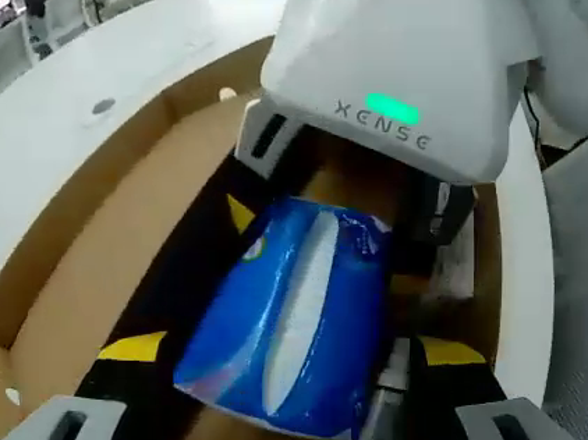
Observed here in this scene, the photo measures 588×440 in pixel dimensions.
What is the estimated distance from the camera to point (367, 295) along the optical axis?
14.3 cm

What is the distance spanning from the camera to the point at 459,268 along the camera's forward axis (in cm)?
14.6

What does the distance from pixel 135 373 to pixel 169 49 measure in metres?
0.552

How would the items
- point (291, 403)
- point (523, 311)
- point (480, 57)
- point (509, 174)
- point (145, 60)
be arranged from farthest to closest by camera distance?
point (145, 60) → point (509, 174) → point (523, 311) → point (291, 403) → point (480, 57)

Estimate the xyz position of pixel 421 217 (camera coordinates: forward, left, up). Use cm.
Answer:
(12.9, -5.9, 0.1)

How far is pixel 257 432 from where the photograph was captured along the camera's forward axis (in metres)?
0.145

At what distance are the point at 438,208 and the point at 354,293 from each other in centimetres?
5.8

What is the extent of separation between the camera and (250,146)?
0.141m

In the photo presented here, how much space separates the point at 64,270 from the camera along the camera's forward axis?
17.6 cm

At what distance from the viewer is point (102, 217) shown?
205 millimetres

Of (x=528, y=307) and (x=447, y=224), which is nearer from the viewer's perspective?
(x=447, y=224)

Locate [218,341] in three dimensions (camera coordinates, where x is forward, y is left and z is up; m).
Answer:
(0.128, 0.036, -0.058)

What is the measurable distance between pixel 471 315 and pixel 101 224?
0.261m

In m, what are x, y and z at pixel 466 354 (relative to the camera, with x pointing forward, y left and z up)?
(0.086, -0.063, -0.049)

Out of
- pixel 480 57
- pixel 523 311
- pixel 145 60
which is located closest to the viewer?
pixel 480 57

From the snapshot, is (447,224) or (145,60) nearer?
(447,224)

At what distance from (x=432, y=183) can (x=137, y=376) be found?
133mm

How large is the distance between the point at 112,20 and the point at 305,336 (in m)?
1.081

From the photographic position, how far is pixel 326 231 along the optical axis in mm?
160

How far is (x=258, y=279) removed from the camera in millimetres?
145

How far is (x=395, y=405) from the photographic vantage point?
0.134 meters

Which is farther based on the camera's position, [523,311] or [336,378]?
[523,311]

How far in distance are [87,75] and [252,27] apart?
0.344m
